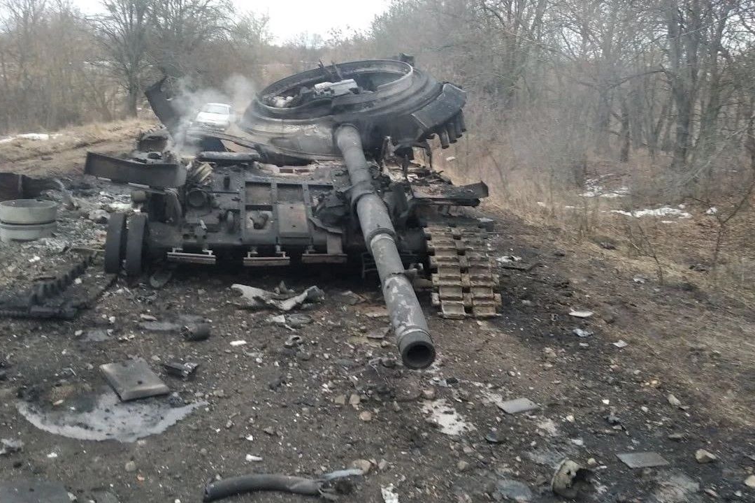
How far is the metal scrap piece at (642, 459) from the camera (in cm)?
426.2
